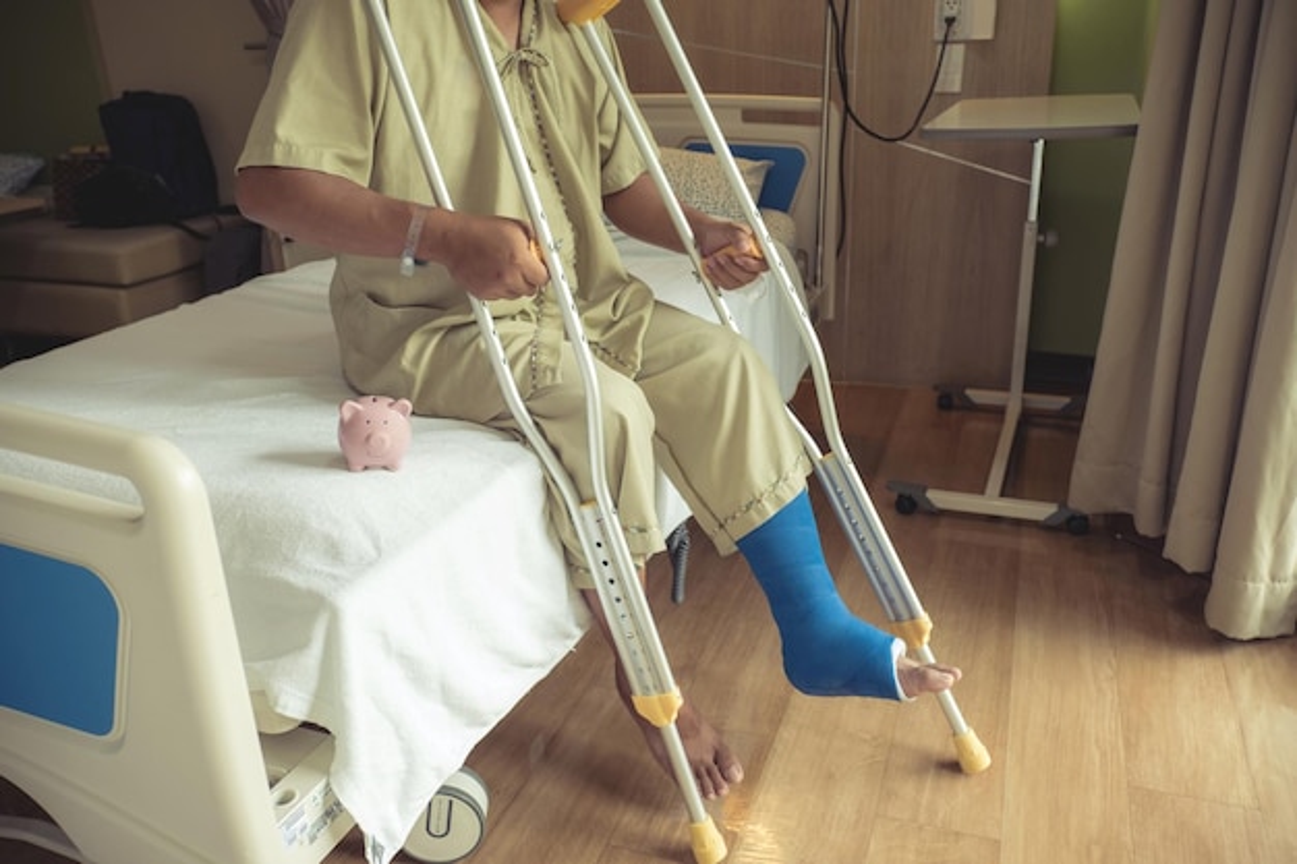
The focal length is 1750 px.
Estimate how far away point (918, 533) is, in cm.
353.1
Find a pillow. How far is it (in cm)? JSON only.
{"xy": [711, 181], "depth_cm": 382.5}
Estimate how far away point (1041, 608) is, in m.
3.22
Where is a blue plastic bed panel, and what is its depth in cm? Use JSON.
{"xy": [777, 173], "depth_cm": 398.8}
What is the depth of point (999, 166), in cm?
412.4
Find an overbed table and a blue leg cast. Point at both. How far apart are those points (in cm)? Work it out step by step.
Overbed table: pixel (1036, 131), depth ≈ 327.9 cm
Blue leg cast: pixel (817, 612), depth ≈ 263.0 cm
Offset across the image ≈ 96.0 cm
Depth offset = 327.9 - 263.0 = 64.9 cm
Straight-line distance = sqrt(offset across the image^2 + depth offset^2) = sqrt(96.0^2 + 64.9^2) = 115.9 cm
